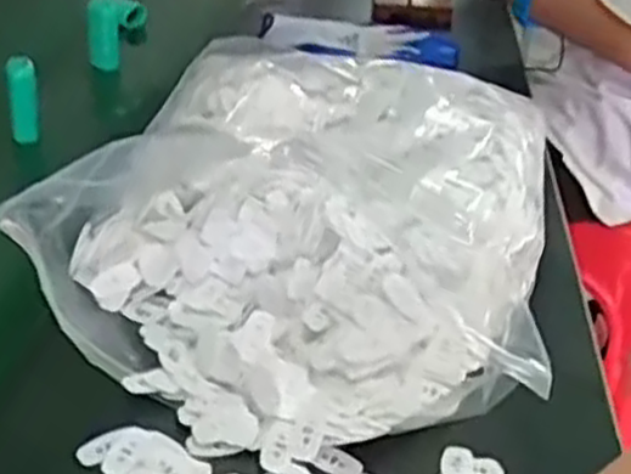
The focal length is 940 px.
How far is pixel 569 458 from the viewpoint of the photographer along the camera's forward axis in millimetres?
541

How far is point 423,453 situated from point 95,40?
24.32 inches

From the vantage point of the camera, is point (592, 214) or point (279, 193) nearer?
point (279, 193)

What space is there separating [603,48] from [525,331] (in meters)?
0.559

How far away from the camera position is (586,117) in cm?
114.7

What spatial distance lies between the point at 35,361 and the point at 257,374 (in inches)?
4.55

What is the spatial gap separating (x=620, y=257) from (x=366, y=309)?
803mm

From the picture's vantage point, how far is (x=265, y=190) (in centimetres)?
64.2

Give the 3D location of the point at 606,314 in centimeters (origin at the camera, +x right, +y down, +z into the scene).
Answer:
(41.7, 11.1, 133.7)

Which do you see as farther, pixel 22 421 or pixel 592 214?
pixel 592 214

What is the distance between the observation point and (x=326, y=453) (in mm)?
497

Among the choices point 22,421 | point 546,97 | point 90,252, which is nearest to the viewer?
point 22,421

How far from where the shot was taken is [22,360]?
503 mm

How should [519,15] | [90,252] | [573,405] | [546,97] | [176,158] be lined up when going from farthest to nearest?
[546,97] > [519,15] > [176,158] > [90,252] > [573,405]

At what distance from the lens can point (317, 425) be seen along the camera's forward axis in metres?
0.497

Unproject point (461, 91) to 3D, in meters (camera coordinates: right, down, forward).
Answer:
(0.116, -0.116, 0.739)

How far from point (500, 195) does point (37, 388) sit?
1.079 ft

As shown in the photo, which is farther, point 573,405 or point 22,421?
point 573,405

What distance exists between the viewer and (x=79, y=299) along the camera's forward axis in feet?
1.870

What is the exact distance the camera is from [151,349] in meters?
0.547

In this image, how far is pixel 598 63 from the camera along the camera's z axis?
3.595 ft

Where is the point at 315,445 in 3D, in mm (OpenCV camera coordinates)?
(0, 108, 493)
